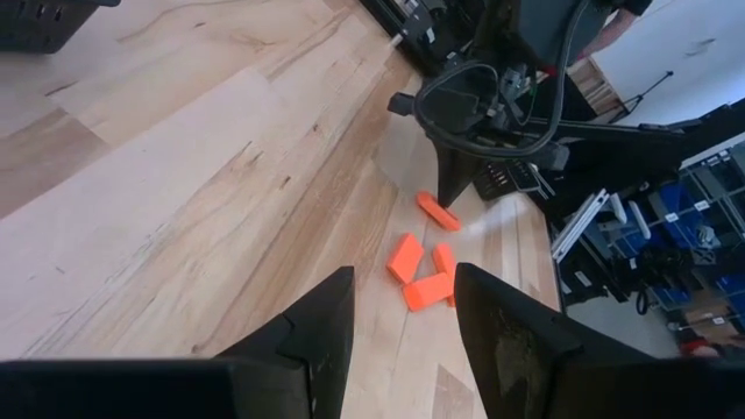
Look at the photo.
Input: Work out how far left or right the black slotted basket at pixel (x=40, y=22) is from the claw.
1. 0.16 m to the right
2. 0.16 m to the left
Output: 2
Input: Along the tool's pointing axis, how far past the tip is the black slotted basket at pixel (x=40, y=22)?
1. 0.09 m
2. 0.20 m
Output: 1
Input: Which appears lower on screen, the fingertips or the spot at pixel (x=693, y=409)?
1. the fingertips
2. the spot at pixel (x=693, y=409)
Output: 2
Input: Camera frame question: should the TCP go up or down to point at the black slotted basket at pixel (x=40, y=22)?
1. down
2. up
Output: 2
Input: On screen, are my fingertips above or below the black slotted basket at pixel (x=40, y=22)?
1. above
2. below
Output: 2
